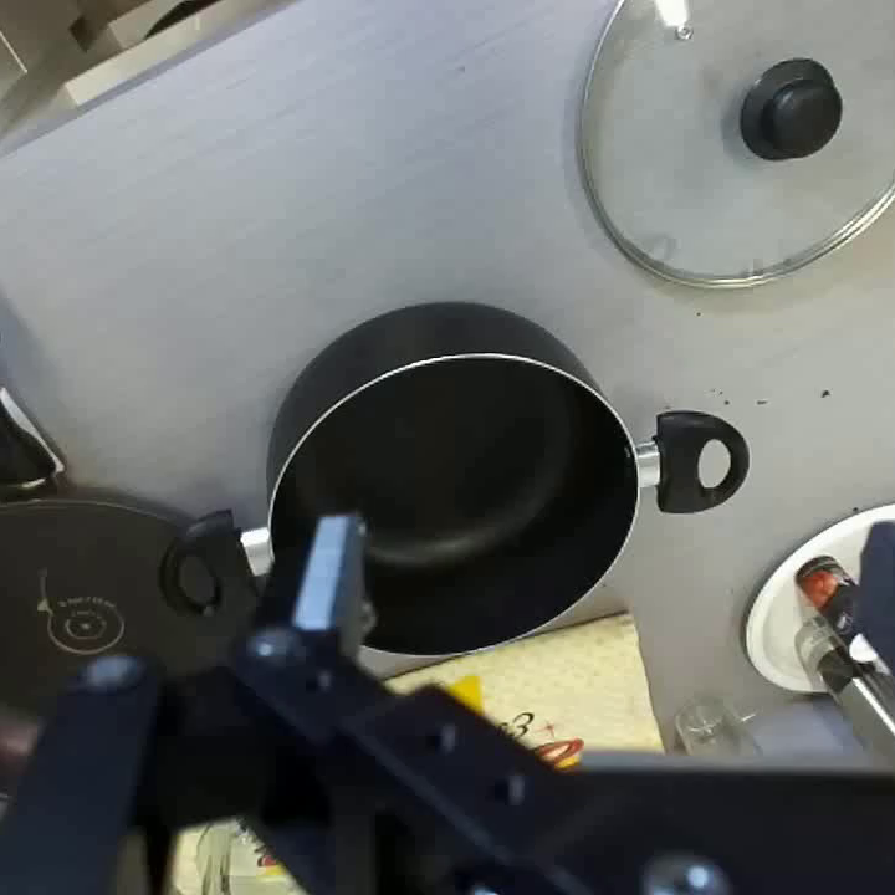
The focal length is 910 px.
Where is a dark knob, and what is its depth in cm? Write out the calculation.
Pixel: (791, 113)
Edges: (768, 70), (810, 154)
Span in pixels = sqrt((810 - 768)^2 + (154 - 70)^2) = 94 px
Real span: about 5.9 cm
Distance from the camera = focal length * real span / span in pixels = 910 * 5.9 / 94 = 57.1 cm
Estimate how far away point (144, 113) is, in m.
0.53
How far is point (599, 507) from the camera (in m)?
0.65
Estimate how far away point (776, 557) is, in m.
0.82
